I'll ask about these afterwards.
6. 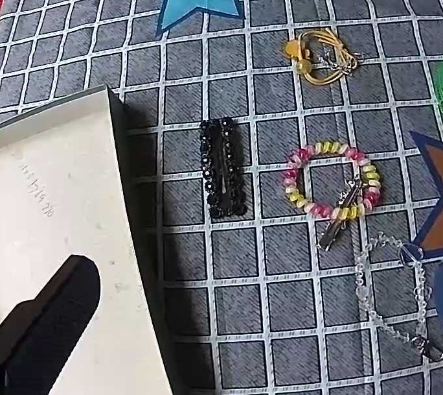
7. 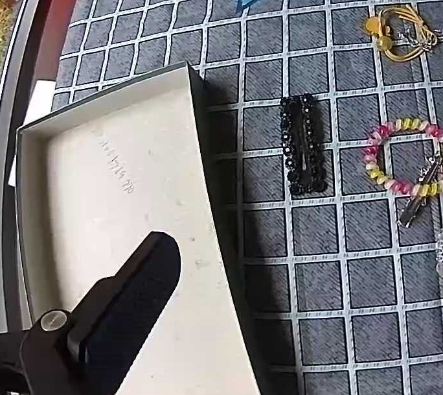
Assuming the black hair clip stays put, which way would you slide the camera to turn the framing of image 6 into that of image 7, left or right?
Left

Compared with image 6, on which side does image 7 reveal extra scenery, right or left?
Left

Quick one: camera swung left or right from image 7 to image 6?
Right

